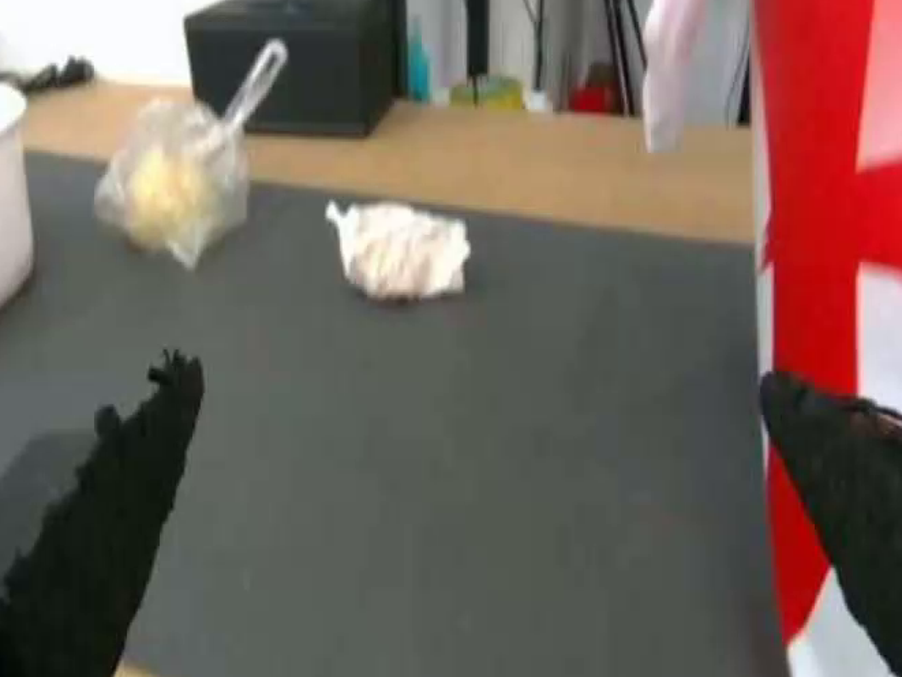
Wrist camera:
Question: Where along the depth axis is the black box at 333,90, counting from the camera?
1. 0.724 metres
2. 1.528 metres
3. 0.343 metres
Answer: 1. 0.724 metres

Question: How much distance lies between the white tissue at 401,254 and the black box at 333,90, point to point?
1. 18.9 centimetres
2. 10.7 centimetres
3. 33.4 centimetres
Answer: 3. 33.4 centimetres

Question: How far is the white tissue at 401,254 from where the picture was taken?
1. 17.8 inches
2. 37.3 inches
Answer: 1. 17.8 inches

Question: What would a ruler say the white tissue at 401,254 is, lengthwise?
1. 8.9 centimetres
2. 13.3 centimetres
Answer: 1. 8.9 centimetres

